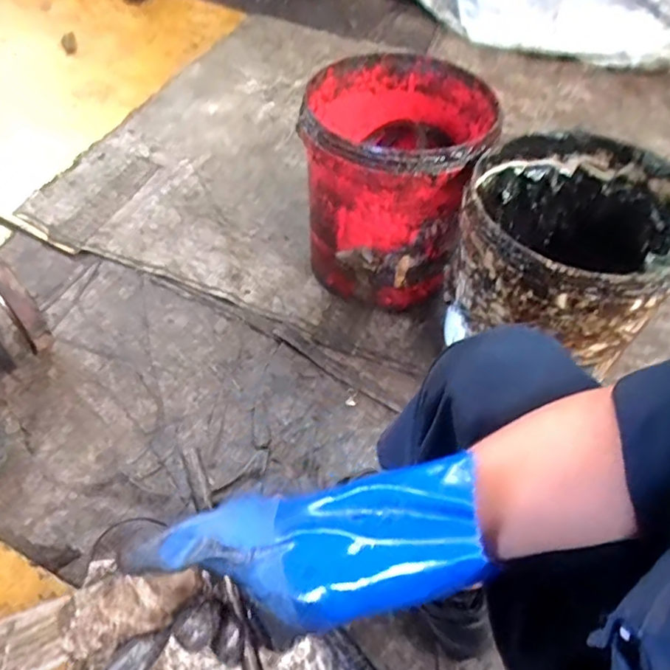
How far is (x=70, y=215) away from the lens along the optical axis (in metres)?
1.15

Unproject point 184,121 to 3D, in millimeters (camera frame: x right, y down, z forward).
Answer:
(-366, -518, 1408)

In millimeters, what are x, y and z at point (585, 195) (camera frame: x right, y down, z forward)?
(377, -211, 875)

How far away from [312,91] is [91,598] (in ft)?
2.64

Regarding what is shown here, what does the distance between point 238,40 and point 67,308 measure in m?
0.99

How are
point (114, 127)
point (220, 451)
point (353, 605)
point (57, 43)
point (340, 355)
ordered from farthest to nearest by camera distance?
point (57, 43)
point (114, 127)
point (340, 355)
point (220, 451)
point (353, 605)

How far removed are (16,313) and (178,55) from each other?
102.5 centimetres

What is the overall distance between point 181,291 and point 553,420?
0.83m

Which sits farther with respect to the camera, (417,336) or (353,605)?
(417,336)

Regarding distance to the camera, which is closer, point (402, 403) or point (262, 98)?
point (402, 403)

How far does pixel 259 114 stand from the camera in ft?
4.53

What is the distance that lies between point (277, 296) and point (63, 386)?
380 millimetres

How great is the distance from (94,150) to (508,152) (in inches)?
36.07

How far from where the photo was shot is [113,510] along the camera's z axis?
0.80m

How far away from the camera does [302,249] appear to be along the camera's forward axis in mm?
1118

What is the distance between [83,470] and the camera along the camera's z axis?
83.2 cm

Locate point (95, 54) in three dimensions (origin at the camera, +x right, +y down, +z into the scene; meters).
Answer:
(-0.654, -0.764, 1.586)

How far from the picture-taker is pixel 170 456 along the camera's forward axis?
84.4 centimetres

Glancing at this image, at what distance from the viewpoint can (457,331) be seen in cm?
89.1

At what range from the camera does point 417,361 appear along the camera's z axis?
967mm

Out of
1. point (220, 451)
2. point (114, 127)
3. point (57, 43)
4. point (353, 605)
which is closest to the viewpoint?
point (353, 605)

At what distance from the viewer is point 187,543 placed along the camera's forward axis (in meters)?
0.32
